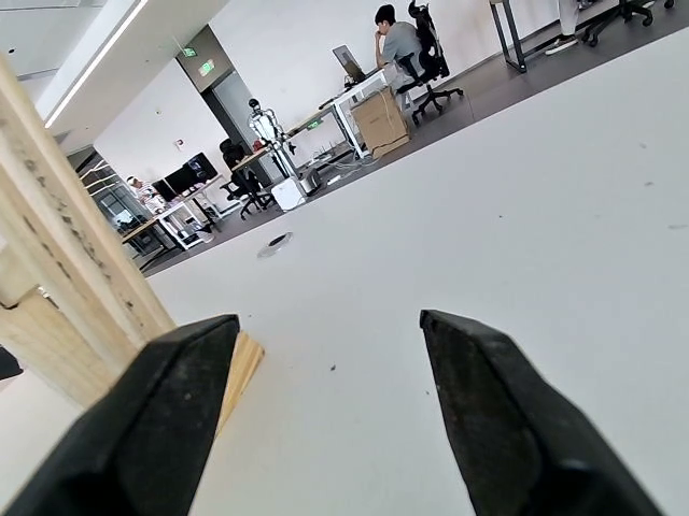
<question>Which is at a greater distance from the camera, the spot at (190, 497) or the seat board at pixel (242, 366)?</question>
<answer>My answer is the seat board at pixel (242, 366).</answer>
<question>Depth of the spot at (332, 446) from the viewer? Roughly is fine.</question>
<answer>Approximately 16 centimetres.</answer>
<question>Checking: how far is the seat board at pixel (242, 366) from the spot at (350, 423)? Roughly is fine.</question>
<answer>Around 10 centimetres.</answer>
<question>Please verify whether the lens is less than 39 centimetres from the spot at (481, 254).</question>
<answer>Yep</answer>
